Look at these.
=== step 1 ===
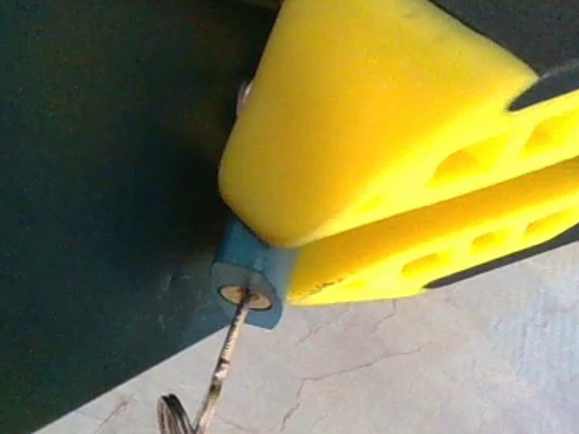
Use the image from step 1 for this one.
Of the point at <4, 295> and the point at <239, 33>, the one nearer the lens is the point at <4, 295>.
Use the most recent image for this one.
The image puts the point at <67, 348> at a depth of 8.0 centimetres.
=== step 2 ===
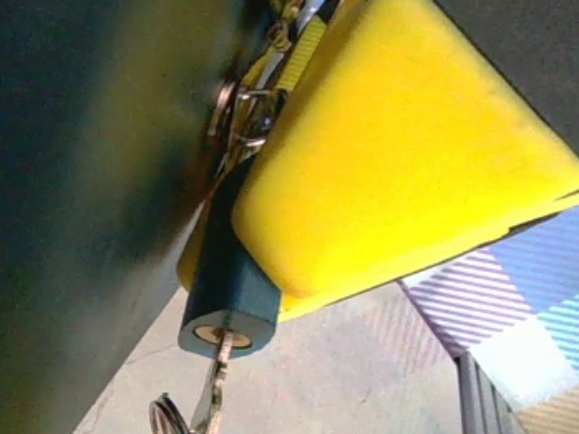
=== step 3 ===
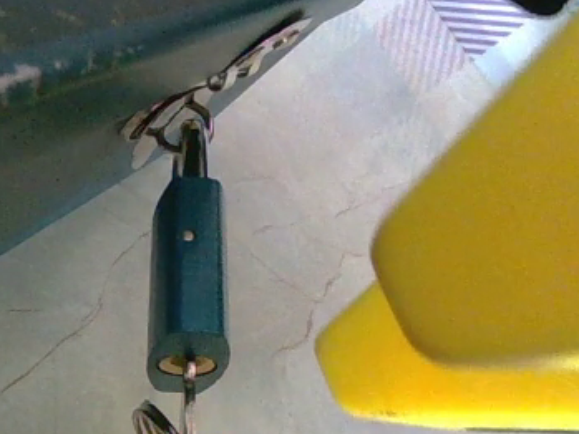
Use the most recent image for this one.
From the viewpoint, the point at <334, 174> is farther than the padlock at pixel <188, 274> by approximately 17.0 centimetres.
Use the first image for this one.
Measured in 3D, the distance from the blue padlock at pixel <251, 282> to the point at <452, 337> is 27.8 centimetres.
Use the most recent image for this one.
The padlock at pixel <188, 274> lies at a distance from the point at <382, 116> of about 26.2 centimetres.
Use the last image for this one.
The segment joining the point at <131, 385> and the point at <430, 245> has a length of 8.5 centimetres.
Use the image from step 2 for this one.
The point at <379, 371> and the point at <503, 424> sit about 26.1 centimetres from each other.
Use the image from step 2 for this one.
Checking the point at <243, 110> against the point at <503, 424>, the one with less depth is the point at <243, 110>.
